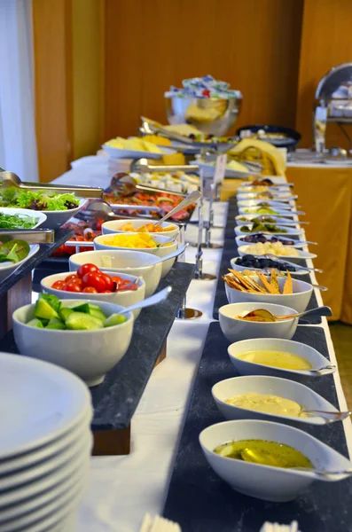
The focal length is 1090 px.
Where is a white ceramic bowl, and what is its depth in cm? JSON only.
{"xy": [269, 390], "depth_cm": 164.4}
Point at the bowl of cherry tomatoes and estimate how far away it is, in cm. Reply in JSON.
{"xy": [97, 286], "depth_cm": 167.2}
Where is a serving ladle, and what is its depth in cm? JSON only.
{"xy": [290, 316], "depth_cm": 191.1}
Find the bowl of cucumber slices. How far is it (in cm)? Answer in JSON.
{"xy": [74, 334], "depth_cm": 147.6}
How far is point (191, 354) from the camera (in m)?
1.981
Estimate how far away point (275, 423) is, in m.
1.521
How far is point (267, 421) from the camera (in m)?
1.527
